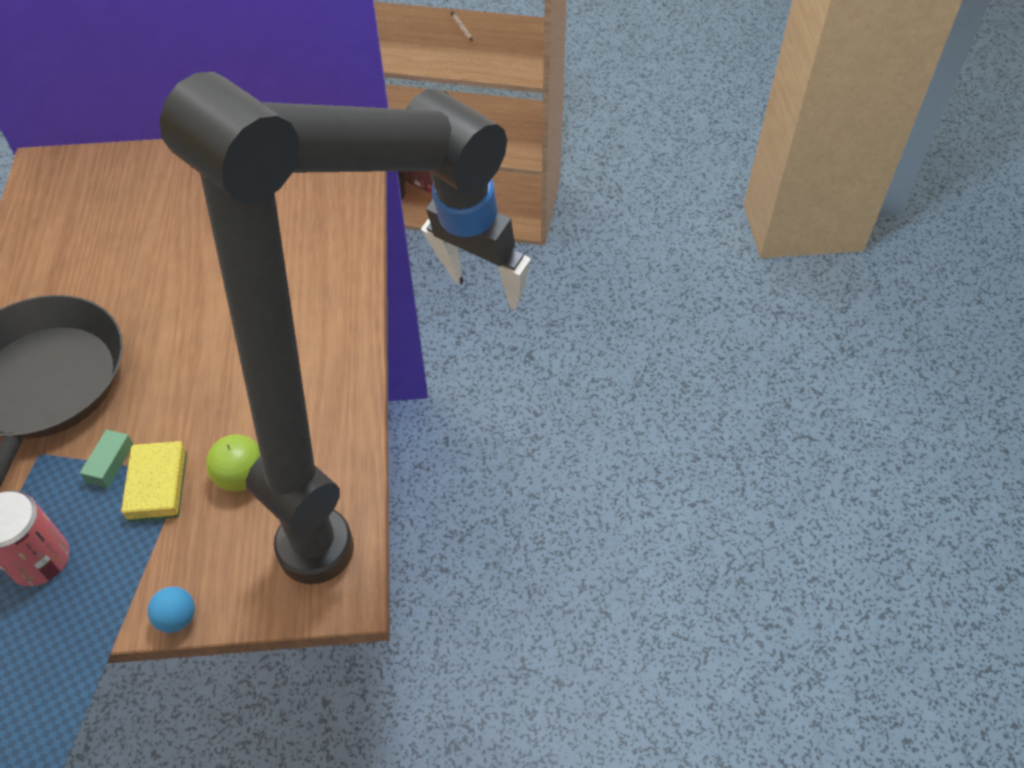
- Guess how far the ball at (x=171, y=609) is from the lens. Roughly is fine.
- Somewhere near 1.1 m.
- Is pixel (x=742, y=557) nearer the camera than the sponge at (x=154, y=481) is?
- nope
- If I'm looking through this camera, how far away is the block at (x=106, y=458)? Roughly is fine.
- Approximately 1.3 m.
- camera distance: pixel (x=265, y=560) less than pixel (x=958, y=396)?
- yep
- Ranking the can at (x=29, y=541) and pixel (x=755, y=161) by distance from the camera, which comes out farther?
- That's pixel (x=755, y=161).
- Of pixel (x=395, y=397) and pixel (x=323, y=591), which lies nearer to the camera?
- pixel (x=323, y=591)
